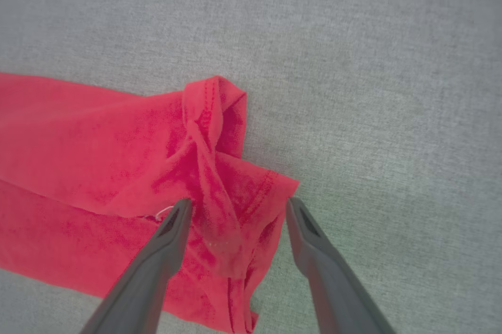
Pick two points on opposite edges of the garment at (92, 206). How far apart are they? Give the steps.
Physical size ≈ 13.8 cm
Endpoints: (70, 288), (124, 93)
Size in the image = sqrt((124 - 70)^2 + (288 - 93)^2) = 202 px
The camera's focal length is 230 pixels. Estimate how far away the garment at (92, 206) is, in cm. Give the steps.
Depth = focal length * physical size / size in the image = 230 * 13.8 / 202 = 15.7 cm
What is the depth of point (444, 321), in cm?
12.6
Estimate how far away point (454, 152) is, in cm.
13.2
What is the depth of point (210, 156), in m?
0.112
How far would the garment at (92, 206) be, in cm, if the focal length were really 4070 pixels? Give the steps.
Depth = focal length * physical size / size in the image = 4070 * 13.8 / 202 = 278.0 cm
